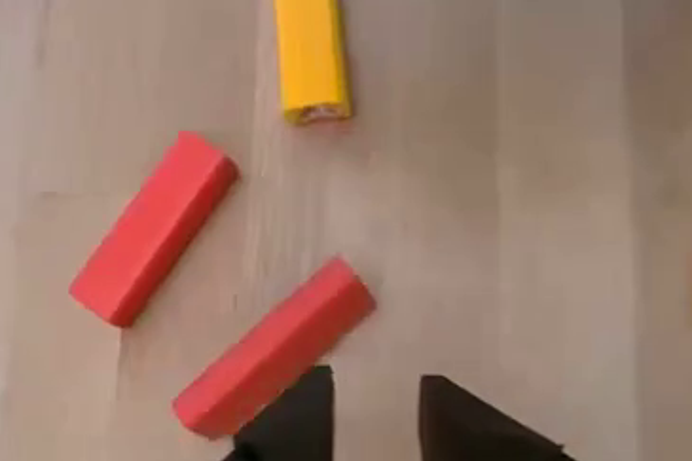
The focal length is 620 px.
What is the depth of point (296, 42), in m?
0.23
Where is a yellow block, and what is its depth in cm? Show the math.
Position in the image: (306, 29)
Opposite edges: (278, 37), (342, 31)
Apparent size = sqrt((342 - 278)^2 + (37 - 31)^2) = 64 px
Real size ≈ 2.4 cm
Depth = focal length * real size / apparent size = 620 * 2.4 / 64 = 23.2 cm
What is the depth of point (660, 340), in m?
0.21
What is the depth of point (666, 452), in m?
0.20
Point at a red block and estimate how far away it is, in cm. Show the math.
Position in the image: (273, 346)
Opposite edges: (190, 430), (359, 277)
Apparent size = sqrt((359 - 190)^2 + (430 - 277)^2) = 228 px
Real size ≈ 7.9 cm
Depth = focal length * real size / apparent size = 620 * 7.9 / 228 = 21.5 cm
